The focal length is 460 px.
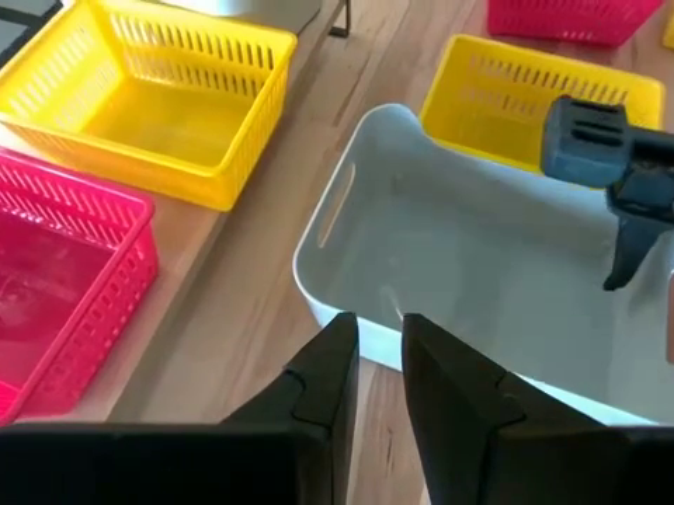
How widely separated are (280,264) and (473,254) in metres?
0.134

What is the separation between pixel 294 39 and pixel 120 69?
0.170 meters

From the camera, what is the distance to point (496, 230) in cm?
32.2

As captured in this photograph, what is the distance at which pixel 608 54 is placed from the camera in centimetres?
41.2

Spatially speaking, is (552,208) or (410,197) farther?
(410,197)

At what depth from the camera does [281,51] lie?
31.3 cm

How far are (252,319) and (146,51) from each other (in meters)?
0.233

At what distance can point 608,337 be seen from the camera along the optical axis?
281mm

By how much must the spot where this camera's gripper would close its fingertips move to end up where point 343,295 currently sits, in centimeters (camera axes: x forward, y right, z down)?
(19.1, -0.8, 0.8)

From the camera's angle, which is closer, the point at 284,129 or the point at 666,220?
the point at 666,220

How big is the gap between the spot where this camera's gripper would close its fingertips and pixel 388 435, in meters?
0.170

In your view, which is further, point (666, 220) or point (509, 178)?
point (509, 178)

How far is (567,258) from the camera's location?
1.016 ft

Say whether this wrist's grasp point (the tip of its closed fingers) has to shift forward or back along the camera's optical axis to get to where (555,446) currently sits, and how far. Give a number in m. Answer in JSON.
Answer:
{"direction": "back", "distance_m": 0.065}

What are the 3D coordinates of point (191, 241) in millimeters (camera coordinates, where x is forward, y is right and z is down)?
(304, -96, -7)

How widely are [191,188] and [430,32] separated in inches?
11.31

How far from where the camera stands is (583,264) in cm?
30.7

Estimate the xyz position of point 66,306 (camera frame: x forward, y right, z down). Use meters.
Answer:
(0.289, -0.171, 0.034)

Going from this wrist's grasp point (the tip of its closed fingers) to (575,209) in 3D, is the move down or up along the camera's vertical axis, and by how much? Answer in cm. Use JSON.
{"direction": "up", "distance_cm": 4.8}

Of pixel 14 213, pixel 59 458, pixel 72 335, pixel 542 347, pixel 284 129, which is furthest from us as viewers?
pixel 284 129

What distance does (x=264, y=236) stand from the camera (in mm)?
323

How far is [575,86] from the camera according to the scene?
339 millimetres

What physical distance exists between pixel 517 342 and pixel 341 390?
24.4cm

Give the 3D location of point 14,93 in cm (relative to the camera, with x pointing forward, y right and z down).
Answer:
(30.4, -21.3, -10.6)

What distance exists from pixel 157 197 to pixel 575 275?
0.951 ft

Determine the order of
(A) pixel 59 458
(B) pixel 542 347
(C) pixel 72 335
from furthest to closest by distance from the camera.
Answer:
(B) pixel 542 347, (C) pixel 72 335, (A) pixel 59 458

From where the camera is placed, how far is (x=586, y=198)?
10.89 inches
